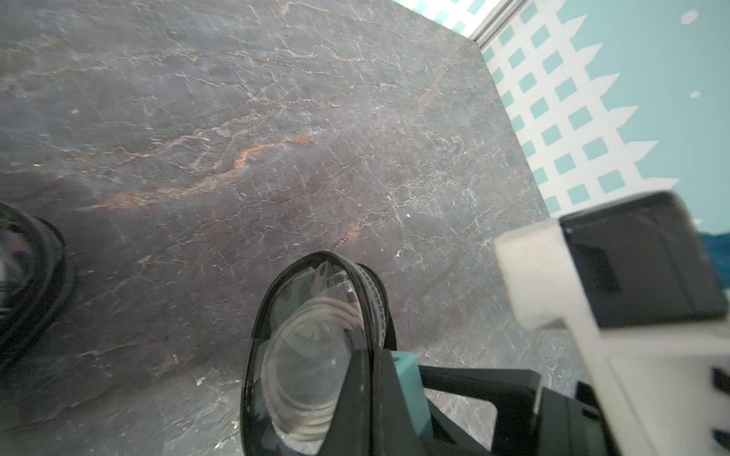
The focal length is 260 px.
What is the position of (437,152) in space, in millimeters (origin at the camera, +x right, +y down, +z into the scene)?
(98, -91, 360)

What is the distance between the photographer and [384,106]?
13.17 inches

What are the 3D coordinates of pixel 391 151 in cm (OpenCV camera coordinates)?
(2.9, -8.0, 31.3)

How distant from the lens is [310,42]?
11.87 inches

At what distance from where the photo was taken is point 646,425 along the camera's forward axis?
68 mm

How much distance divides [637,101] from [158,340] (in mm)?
660

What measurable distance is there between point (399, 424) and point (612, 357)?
6.1 centimetres

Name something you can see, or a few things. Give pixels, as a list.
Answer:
- black-rimmed oval clear pouch [308,355]

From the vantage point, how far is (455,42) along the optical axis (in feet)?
1.69

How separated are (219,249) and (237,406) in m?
0.10

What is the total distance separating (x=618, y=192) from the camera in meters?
0.43

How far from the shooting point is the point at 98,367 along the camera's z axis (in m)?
0.14

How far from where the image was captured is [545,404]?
0.11m

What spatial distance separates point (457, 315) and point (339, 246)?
0.15m

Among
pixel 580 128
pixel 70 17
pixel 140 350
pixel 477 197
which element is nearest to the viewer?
pixel 140 350

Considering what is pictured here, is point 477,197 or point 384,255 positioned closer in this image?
point 384,255

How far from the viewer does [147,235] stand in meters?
0.17

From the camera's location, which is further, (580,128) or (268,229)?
(580,128)
